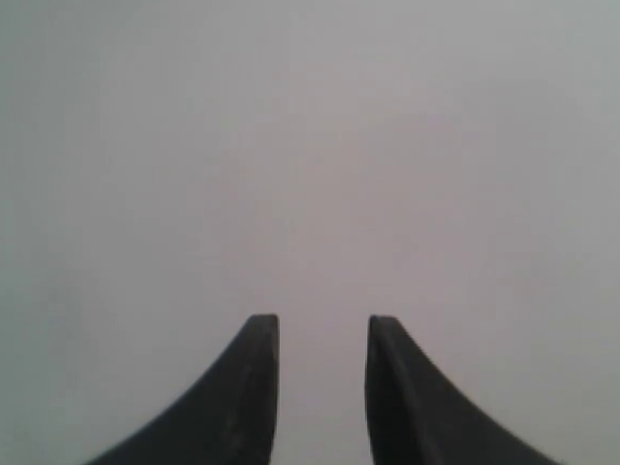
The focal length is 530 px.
From where the picture was taken, the point at (188, 43) is about 34.7 cm away.
From the lens, the point at (52, 18) is about 35.6 cm away.
Going straight from the point at (188, 43) to the point at (381, 366) covers 30.4 cm.
The direct distance between the point at (273, 24) and the point at (181, 439) works out to 31.9 cm.
